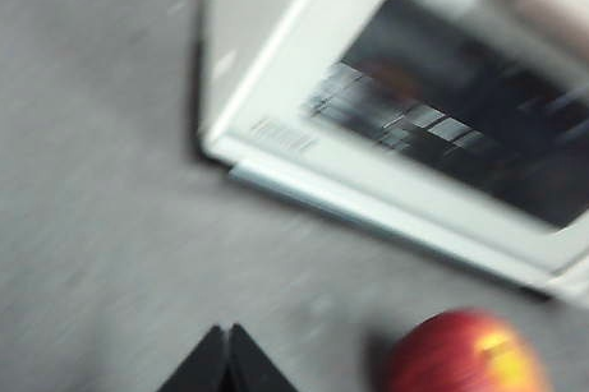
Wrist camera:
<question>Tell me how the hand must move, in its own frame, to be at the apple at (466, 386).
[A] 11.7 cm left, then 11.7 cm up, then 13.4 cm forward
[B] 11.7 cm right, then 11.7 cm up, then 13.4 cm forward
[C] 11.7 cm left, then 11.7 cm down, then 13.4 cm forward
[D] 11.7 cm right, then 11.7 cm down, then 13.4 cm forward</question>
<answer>D</answer>
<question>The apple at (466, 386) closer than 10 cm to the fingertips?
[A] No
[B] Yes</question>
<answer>A</answer>
